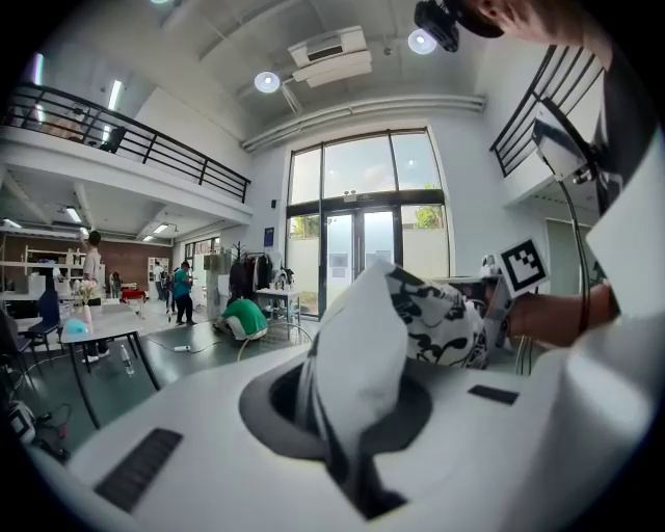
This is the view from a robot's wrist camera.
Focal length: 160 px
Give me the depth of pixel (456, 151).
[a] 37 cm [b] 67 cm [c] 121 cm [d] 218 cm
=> [d] 218 cm
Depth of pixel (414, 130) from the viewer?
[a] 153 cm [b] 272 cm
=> [b] 272 cm
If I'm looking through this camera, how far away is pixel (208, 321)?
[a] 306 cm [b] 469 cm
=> [a] 306 cm
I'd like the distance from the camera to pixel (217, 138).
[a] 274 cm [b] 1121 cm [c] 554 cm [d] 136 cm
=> [a] 274 cm
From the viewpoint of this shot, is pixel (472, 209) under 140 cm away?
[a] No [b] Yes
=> [a] No
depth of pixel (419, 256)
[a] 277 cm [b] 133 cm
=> [a] 277 cm
